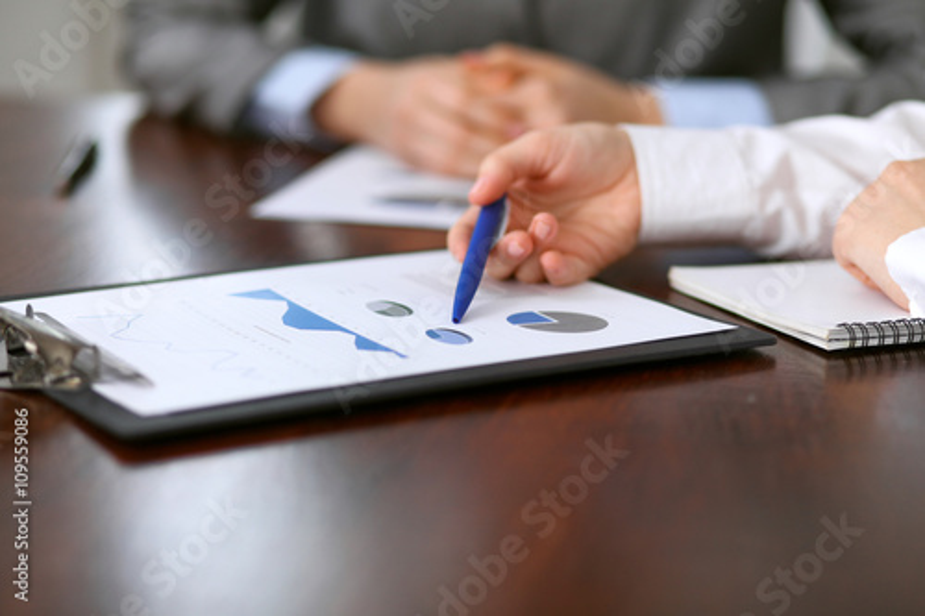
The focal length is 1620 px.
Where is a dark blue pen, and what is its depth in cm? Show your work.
Position in the image: (480, 254)
Edges: (454, 322), (502, 197)
Size in pixels = √((502 - 454)² + (322 - 197)²) = 134 px
Real size ≈ 8.7 cm
Depth = focal length × real size / size in pixels = 1620 × 8.7 / 134 = 105.2 cm
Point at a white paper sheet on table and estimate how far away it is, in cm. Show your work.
Position in the image: (369, 193)
Edges: (256, 204), (467, 195)
Size in pixels = √((467 - 256)² + (204 - 195)²) = 211 px
Real size ≈ 17.8 cm
Depth = focal length × real size / size in pixels = 1620 × 17.8 / 211 = 136.7 cm
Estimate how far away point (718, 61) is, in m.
1.88
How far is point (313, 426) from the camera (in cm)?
87.2
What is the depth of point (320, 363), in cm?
91.0
